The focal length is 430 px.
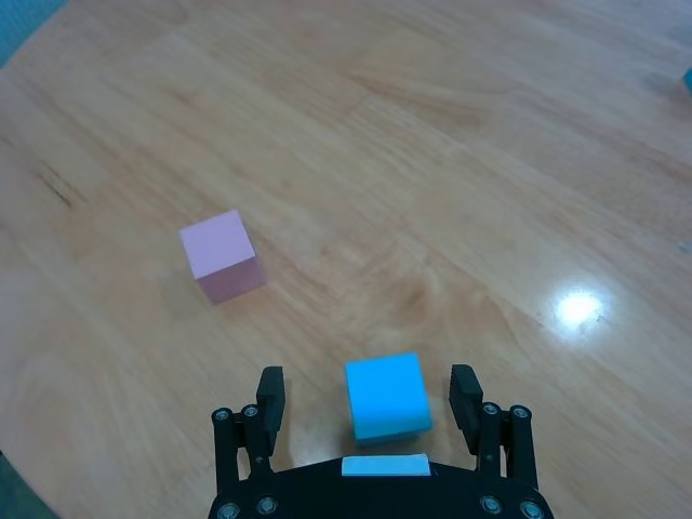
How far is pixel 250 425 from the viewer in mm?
137

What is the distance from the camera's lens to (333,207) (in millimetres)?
246

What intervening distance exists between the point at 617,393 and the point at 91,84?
14.74 inches

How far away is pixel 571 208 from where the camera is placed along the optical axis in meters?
0.243

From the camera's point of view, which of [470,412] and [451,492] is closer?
[451,492]

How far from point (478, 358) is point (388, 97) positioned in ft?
0.601

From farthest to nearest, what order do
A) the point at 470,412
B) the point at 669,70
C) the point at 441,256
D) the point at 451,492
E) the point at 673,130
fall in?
the point at 669,70 → the point at 673,130 → the point at 441,256 → the point at 470,412 → the point at 451,492

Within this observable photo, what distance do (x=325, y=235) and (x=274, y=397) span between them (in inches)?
4.13

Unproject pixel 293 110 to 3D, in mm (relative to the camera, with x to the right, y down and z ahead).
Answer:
(-32, -103, 284)

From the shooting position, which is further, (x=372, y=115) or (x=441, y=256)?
(x=372, y=115)

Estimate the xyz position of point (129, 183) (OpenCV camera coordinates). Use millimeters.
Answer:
(-129, -49, 257)

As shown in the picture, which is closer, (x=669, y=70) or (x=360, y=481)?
(x=360, y=481)

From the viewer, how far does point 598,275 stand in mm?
223

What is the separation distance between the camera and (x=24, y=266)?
23.0 centimetres

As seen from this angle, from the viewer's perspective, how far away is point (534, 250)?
23.0 cm

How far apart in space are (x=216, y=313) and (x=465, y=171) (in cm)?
16.6

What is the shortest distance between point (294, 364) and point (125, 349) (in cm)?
8.4

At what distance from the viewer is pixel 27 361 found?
20.4 centimetres

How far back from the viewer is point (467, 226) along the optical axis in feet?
0.781

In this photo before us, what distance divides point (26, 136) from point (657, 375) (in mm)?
389

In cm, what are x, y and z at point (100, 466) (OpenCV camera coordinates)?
(-10.4, 8.8, 18.2)

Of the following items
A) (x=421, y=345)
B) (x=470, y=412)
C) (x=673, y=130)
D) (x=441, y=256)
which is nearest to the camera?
(x=470, y=412)

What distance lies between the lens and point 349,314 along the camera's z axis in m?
0.214
